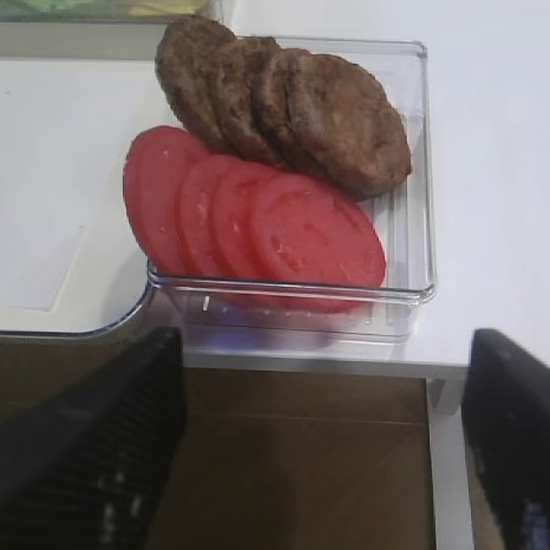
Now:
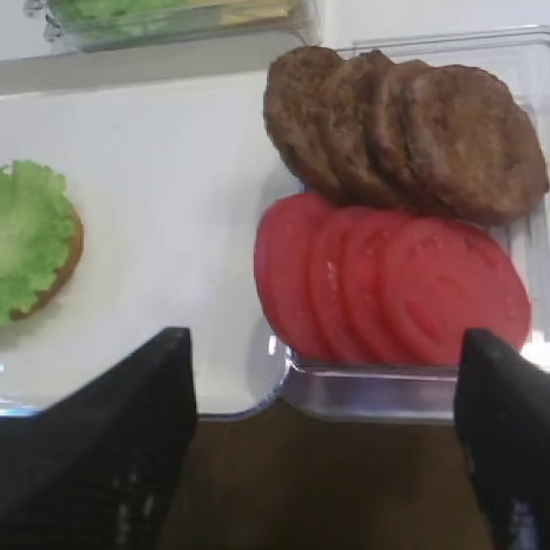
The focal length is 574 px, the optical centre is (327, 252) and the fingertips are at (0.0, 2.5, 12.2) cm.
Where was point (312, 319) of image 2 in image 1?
[177, 237]
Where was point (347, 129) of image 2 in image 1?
[235, 86]
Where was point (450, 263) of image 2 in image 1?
[317, 215]
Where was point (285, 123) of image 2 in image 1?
[175, 68]
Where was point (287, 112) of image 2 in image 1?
[178, 59]
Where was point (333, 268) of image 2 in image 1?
[205, 199]
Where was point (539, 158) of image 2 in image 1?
[404, 146]
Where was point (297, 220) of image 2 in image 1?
[175, 149]
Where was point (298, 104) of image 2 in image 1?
[190, 57]
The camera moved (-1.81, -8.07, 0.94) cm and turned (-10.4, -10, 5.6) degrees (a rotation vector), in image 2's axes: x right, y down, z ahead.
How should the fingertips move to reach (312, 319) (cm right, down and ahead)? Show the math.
Same point in image 1: (177, 237)
Lens distortion: small
Without the rotation = (177, 237) rotated by (10.4, 10, -5.6) degrees = (273, 143)
Parallax in y = 143 - 319 = -176 px
Pixels from centre = 143 - 252 = -109 px
Depth = (focal length × move down - pixels from centre × move ahead) / parallax = (574 × (-8.07) - (-109) × 0.94) / (-176) = (-4632.18 - (-102.46)) / (-176) = -4529.72 / (-176) = 25.7 cm
Right of the camera = (x - centre x) × depth / focal length = (312 - 327) × 25.7 / 574 = -0.7 cm
Down from the camera = (y - centre y) × depth / focal length = (319 - 252) × 25.7 / 574 = 3.0 cm
Offset = (right, down, depth) - fingertips = (-0.7, 3.0, 25.7) - (0.0, 2.5, 12.2) = (-0.7, 0.5, 13.5) cm
Between the fingers? no
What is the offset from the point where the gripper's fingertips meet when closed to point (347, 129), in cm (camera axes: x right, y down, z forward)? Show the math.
Same point in image 1: (235, 86)
Lens distortion: small
Without the rotation = (235, 86) rotated by (10.4, 10, -5.6) degrees = (311, -25)
Parallax in y = -25 - 129 = -154 px
Pixels from centre = -25 - 252 = -277 px
Depth = (focal length × move down - pixels from centre × move ahead) / parallax = (574 × (-8.07) - (-277) × 0.94) / (-154) = (-4632.18 - (-260.38)) / (-154) = -4371.8 / (-154) = 28.4 cm
Right of the camera = (x - centre x) × depth / focal length = (347 - 327) × 28.4 / 574 = 1.0 cm
Down from the camera = (y - centre y) × depth / focal length = (129 - 252) × 28.4 / 574 = -6.1 cm
Offset = (right, down, depth) - fingertips = (1.0, -6.1, 28.4) - (0.0, 2.5, 12.2) = (1.0, -8.6, 16.2) cm
Between the fingers? no
